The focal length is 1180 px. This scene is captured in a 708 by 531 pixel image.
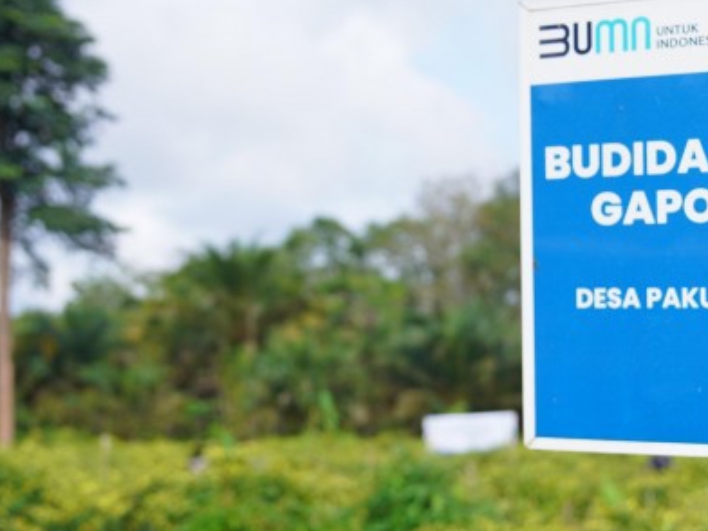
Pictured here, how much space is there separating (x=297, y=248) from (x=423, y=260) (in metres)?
7.79

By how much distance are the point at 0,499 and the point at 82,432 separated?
16.7 metres

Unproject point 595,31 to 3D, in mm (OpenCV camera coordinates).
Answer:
(325, -311, 1600)

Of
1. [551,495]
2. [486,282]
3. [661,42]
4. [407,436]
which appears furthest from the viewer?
[486,282]

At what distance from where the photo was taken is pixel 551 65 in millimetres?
1620

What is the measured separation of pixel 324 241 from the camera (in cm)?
2898

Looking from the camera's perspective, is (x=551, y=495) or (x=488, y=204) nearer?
(x=551, y=495)

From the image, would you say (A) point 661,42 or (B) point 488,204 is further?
(B) point 488,204

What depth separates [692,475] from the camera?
970cm

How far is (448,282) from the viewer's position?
34.7 meters

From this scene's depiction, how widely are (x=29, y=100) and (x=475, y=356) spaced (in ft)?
33.9

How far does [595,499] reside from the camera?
30.9 feet

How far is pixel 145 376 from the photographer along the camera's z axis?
24.6 metres

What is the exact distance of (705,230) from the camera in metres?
1.51

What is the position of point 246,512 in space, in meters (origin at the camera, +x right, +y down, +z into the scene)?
(-0.76, 1.75, 8.27)

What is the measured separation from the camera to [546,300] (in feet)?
5.25

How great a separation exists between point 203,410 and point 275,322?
8.30 feet

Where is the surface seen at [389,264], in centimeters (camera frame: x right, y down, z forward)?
(108, 0, 3542)

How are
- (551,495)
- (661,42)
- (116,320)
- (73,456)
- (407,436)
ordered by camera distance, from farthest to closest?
1. (116,320)
2. (407,436)
3. (73,456)
4. (551,495)
5. (661,42)

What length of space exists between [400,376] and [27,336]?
7.96 metres

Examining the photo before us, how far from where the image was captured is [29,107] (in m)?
22.4

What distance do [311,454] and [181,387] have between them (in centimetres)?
1264

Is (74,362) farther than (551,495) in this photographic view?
Yes
